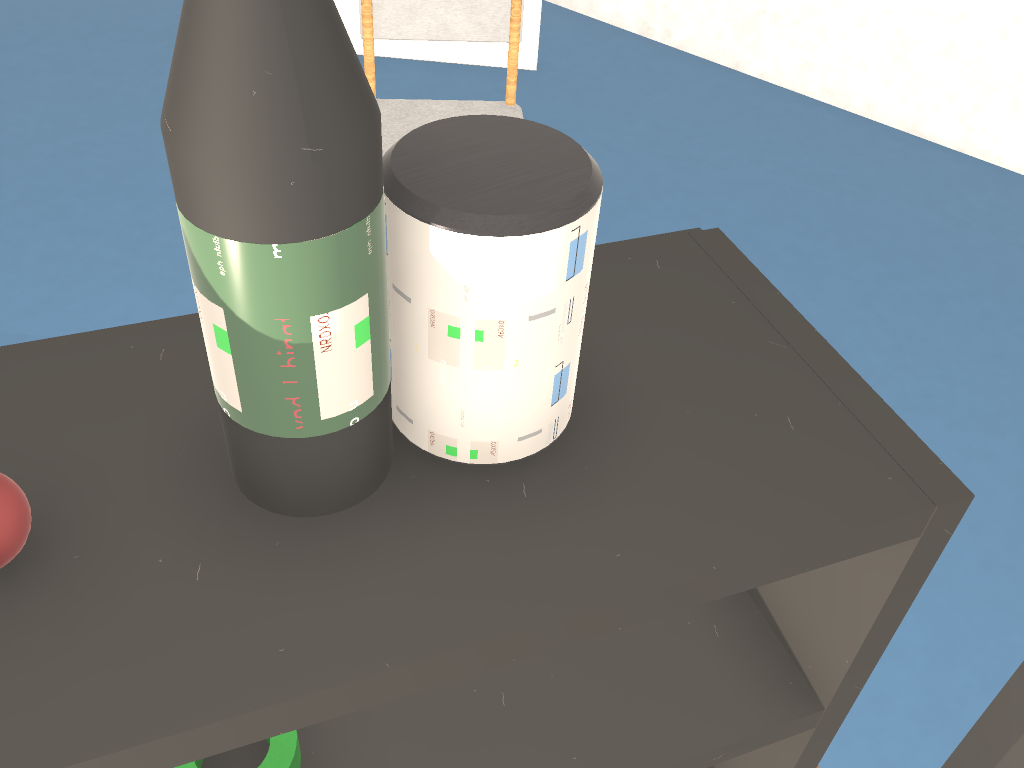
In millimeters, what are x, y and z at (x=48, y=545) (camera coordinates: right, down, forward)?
(-157, 55, 318)

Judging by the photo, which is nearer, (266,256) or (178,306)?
(266,256)

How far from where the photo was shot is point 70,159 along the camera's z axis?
10.256 ft

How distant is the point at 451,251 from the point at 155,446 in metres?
0.147

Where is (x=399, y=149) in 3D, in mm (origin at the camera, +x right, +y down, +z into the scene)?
(-37, -77, 310)

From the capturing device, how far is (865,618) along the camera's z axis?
410mm

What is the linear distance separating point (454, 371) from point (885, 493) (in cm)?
17.2

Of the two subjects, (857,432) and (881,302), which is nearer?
(857,432)

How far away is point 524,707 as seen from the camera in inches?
17.58

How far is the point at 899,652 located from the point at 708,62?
286.2 centimetres

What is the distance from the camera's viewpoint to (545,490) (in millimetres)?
350

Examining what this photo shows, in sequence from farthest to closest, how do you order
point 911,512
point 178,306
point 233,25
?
point 178,306
point 911,512
point 233,25

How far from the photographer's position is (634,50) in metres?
4.074

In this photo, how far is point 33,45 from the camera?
3.759m

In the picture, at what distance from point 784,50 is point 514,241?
390.5cm

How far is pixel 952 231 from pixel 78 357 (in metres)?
3.216

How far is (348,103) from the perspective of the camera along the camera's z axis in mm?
248

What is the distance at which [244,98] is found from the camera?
0.235m

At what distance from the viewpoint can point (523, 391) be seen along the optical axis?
1.084ft

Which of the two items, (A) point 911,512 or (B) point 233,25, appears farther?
(A) point 911,512

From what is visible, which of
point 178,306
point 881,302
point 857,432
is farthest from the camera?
point 881,302

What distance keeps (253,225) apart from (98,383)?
0.538 feet

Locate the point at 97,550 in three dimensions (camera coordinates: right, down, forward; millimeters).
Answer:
(-140, 56, 318)
